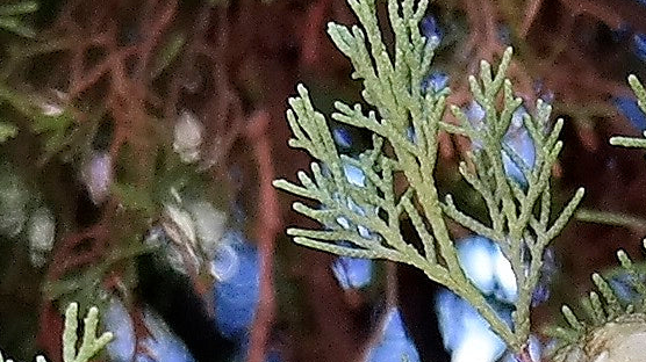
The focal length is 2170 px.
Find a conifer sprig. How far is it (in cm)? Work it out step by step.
Pixel: (404, 164)
Opposite edges: (328, 30), (535, 292)
Size in the image = √((535 - 328)² + (292 - 30)²) = 334 px
Real size ≈ 4.7 cm
Depth = focal length × real size / size in the image = 2170 × 4.7 / 334 = 30.5 cm
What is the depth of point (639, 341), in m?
0.287
